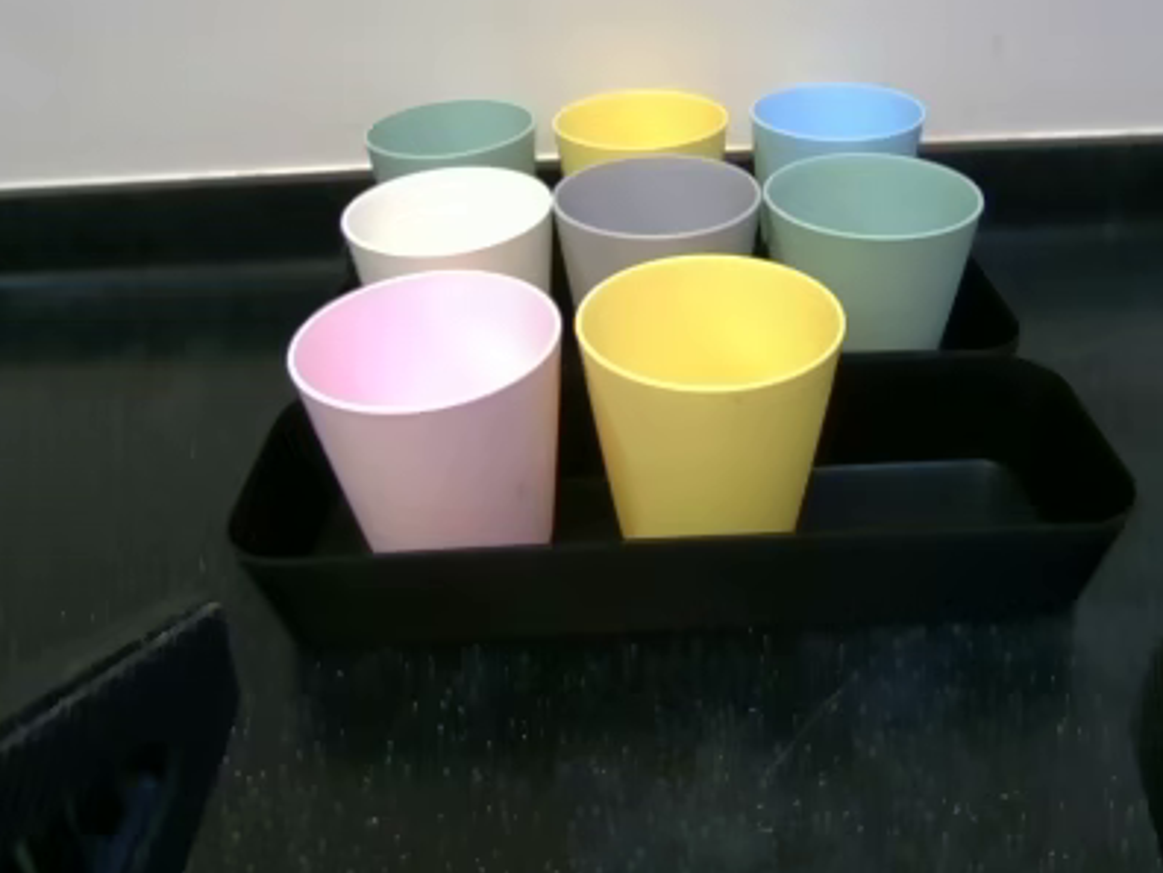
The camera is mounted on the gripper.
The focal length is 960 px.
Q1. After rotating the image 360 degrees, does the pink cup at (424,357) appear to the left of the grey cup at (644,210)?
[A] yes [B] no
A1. A

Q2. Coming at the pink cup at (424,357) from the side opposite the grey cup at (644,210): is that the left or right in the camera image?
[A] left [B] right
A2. A

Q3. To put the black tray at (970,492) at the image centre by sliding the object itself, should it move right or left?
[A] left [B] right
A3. A

